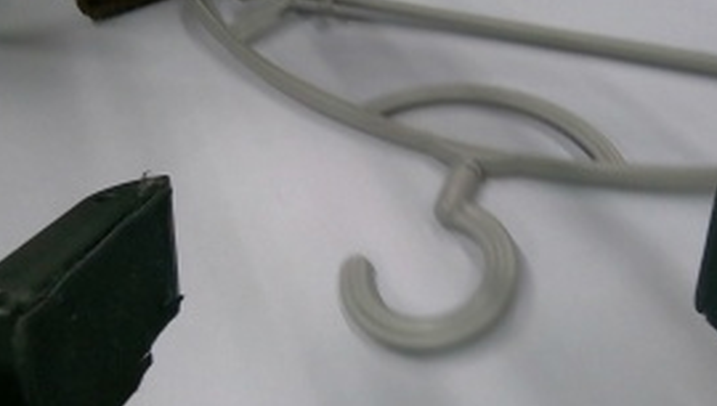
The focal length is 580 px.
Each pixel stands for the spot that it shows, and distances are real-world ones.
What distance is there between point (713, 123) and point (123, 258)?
0.262 metres

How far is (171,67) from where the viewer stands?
1.064 feet

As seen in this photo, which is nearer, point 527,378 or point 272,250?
point 527,378

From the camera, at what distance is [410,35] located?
0.319 m

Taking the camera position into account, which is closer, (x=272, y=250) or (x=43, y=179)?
(x=272, y=250)

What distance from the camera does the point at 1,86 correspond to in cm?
33.2

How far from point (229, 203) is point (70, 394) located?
7.55 inches

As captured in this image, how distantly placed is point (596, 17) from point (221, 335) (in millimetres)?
257

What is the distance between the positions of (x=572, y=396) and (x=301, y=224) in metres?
0.120

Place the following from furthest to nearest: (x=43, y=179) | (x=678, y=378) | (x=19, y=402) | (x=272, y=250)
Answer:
(x=43, y=179)
(x=272, y=250)
(x=678, y=378)
(x=19, y=402)

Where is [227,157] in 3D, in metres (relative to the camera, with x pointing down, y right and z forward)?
(-0.022, -0.062, 0.274)

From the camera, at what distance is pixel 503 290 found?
20.7cm

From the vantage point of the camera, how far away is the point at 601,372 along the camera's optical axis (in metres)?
0.189

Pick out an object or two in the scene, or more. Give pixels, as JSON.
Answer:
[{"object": "loose hanger", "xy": [431, 335]}]

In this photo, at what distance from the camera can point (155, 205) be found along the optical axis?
8.2cm

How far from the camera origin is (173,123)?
295 millimetres

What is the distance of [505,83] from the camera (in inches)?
11.20

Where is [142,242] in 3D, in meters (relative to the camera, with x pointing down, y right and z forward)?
(0.005, -0.029, 0.079)
